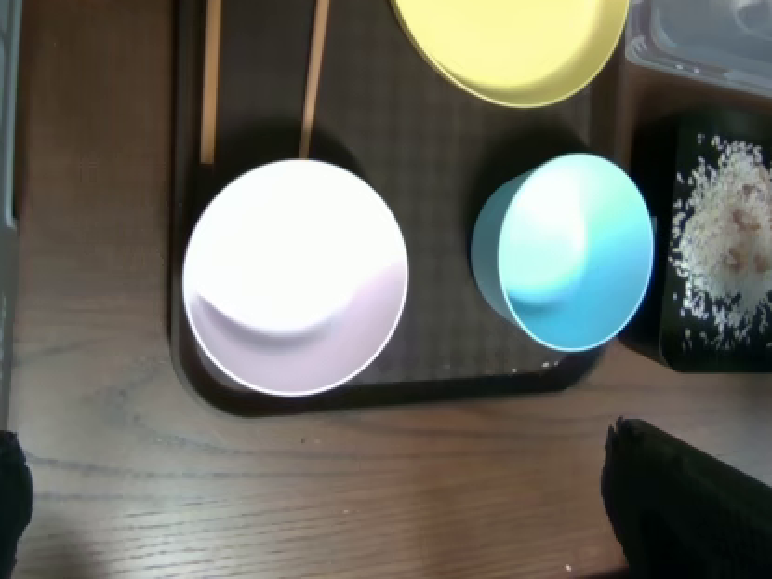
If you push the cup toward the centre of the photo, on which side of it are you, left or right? right
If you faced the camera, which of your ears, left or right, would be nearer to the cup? left
